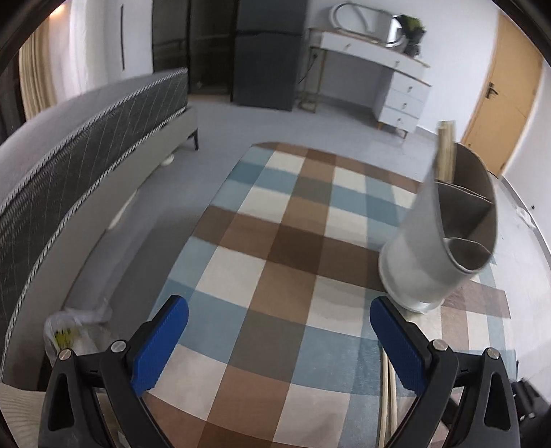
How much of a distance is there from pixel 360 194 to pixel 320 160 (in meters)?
0.11

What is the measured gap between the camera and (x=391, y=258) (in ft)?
0.75

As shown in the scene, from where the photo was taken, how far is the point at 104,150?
475mm

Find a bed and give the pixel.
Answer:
(80, 143)

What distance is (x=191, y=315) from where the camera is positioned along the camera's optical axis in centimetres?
20.4

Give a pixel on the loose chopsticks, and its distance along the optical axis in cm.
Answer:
(387,396), 15.3 cm

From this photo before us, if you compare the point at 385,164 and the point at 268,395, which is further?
the point at 385,164

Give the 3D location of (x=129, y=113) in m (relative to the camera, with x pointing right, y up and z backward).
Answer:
(-0.458, 0.355, -0.529)

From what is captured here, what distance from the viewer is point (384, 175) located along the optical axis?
426 millimetres

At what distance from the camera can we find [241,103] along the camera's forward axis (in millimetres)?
1562

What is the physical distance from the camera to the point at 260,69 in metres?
1.34

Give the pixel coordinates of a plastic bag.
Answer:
(73, 331)

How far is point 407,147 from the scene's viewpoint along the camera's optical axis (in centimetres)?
148.2

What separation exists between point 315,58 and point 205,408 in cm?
219.0

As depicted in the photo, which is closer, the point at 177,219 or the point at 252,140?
the point at 177,219

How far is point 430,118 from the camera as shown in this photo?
1.70m

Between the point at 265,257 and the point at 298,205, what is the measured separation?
106 millimetres

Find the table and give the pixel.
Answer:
(297, 245)

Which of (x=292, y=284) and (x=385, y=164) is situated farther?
(x=385, y=164)

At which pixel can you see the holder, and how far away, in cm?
(441, 237), 15.2 cm

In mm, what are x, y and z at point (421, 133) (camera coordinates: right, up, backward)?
(1514, 974, -1834)

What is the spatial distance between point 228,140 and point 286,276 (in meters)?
1.09
